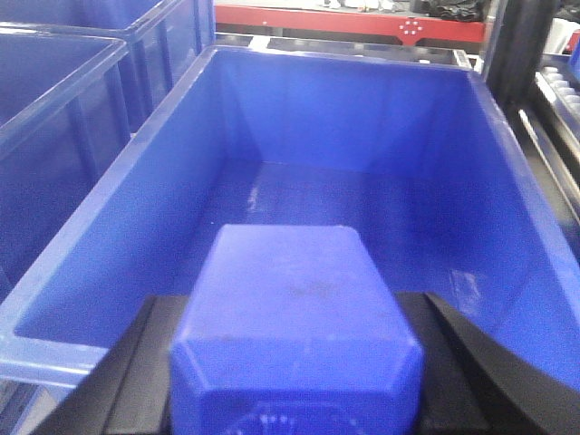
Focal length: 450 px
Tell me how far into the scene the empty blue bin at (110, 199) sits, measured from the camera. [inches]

13.6

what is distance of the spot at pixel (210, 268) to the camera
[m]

0.087

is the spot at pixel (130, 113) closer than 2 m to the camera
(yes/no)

Yes

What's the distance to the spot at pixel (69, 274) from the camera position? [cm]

30.3

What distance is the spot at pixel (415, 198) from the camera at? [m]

0.622

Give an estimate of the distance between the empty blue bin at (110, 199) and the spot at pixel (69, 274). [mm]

66

